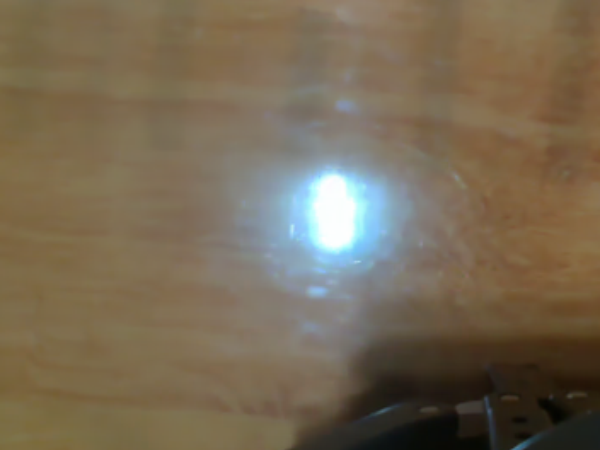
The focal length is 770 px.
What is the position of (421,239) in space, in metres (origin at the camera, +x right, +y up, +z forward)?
(0.041, -0.005, 0.255)

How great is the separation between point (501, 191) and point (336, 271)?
6.2 cm

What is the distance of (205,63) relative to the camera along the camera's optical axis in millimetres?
264

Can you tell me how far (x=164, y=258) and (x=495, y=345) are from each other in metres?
0.113

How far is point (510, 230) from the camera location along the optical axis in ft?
0.830

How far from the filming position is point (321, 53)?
262mm

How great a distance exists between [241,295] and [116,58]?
0.090 meters

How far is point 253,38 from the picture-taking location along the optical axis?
0.866 ft

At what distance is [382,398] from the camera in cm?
25.2

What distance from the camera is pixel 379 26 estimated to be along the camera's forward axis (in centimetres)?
26.1

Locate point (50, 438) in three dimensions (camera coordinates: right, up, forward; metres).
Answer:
(-0.079, -0.068, 0.258)

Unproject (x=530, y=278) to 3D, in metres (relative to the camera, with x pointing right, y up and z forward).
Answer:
(0.077, -0.018, 0.251)

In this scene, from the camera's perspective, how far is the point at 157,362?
0.258 metres

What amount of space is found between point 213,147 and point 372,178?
54mm

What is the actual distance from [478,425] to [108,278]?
0.155 metres

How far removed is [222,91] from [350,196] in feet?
0.184

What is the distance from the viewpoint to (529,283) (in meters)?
0.251

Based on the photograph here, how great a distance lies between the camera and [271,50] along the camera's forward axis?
10.36 inches
